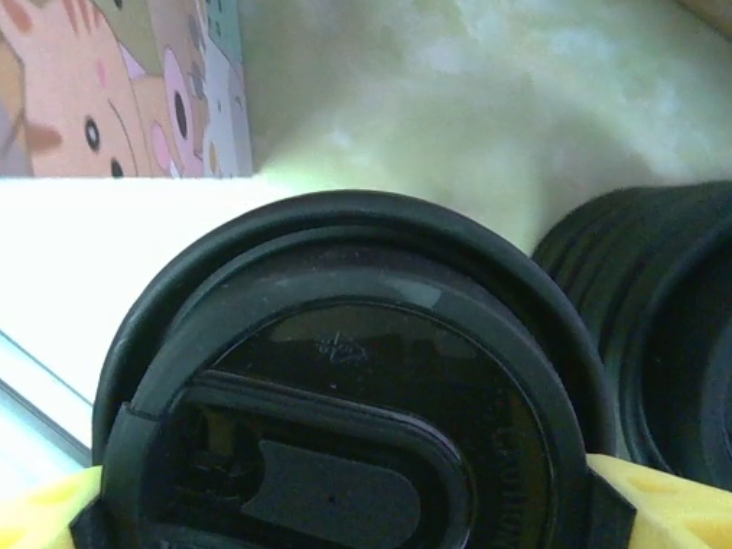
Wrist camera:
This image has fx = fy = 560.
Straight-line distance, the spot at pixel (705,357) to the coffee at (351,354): 3.0 inches.
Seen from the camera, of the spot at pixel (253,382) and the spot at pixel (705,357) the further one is the spot at pixel (705,357).
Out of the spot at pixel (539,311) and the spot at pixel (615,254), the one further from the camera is the spot at pixel (615,254).
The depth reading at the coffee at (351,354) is 3.2 inches.
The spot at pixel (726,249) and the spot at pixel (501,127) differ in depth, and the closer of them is the spot at pixel (726,249).
